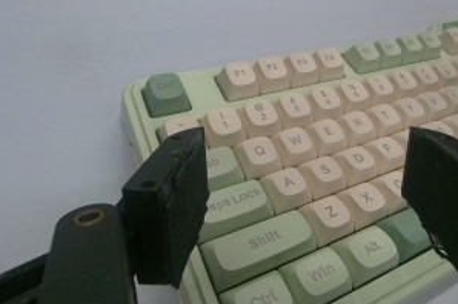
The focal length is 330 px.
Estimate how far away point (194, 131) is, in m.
0.096
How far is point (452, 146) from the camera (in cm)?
8.4
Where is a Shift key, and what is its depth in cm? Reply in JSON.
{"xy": [243, 254], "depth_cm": 11.6}
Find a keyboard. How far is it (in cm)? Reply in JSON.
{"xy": [314, 257], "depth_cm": 12.1}
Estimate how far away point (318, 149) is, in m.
0.157
